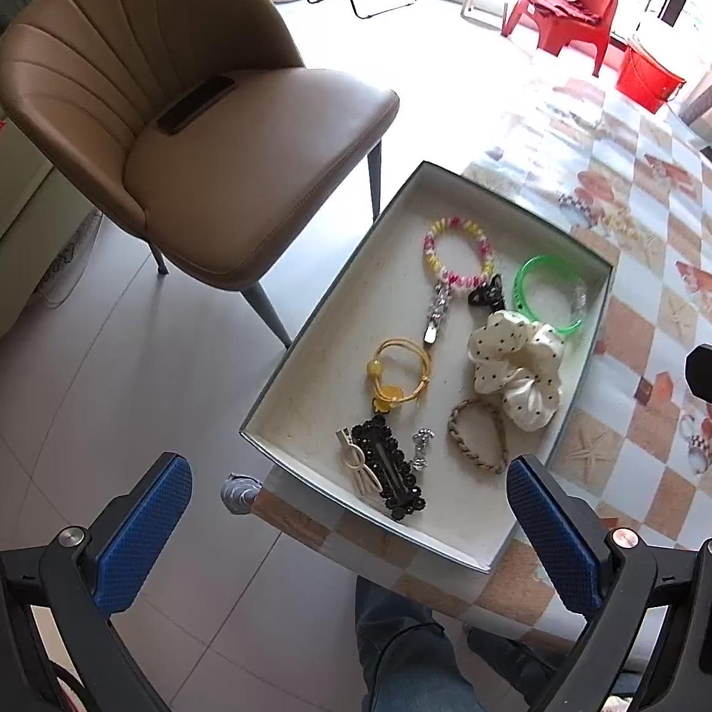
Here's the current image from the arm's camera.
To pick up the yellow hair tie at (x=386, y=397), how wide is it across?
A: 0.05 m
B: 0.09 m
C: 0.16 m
A
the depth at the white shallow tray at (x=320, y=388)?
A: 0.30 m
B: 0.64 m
A
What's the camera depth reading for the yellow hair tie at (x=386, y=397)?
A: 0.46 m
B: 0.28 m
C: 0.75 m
B
